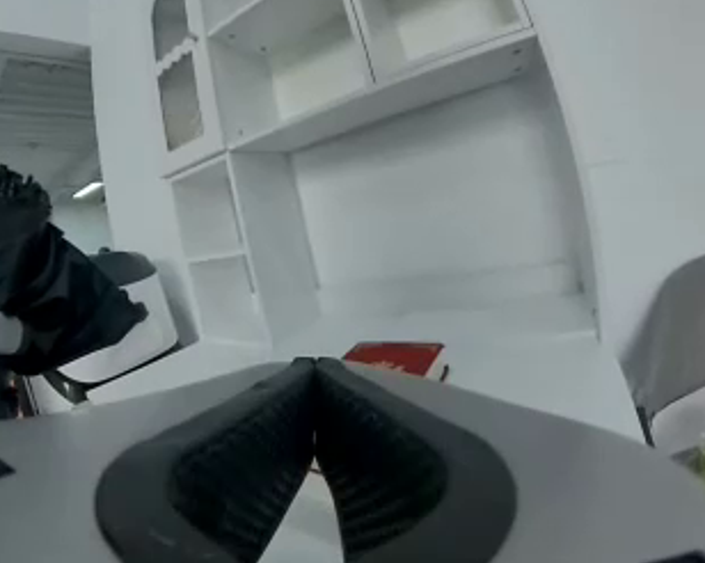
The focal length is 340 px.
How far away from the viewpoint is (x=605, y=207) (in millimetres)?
668

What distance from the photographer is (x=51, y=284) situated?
0.187m

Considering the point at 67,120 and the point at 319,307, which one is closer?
the point at 319,307

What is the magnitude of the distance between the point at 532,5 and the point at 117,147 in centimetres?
185.1

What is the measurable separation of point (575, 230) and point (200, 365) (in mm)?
939

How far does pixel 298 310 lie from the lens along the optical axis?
0.982 m

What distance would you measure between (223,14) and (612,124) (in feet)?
3.416

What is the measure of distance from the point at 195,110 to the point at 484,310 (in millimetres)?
882

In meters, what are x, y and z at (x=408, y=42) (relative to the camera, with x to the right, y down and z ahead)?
(0.156, -0.582, 0.720)

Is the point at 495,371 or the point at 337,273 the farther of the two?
the point at 337,273

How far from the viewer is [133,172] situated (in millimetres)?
1406

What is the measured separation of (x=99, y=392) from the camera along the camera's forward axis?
73.9 cm

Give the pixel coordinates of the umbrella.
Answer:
(12,266)

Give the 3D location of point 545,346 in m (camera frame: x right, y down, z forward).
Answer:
(0.333, 0.124, 0.586)

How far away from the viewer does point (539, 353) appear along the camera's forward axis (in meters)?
0.571

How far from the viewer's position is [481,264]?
0.826 metres

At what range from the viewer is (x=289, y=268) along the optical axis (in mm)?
951

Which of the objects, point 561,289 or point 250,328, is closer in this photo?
point 561,289
